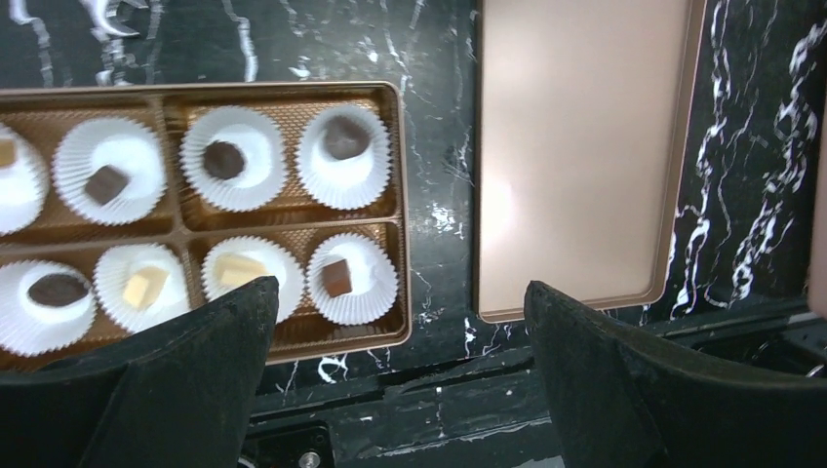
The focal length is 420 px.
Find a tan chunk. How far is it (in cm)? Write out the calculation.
Position in the image: (144, 285)
Edge pixels: (135, 306), (153, 266)
Span in the image = sqrt((153 - 135)^2 + (306 - 266)^2) = 44 px
Real span ≈ 3.5 cm
Depth = focal length * real span / span in the image = 420 * 3.5 / 44 = 33.4 cm
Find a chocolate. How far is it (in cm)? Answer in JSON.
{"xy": [59, 290], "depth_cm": 31.3}
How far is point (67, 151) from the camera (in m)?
0.282
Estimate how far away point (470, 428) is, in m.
0.444
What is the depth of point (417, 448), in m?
0.434
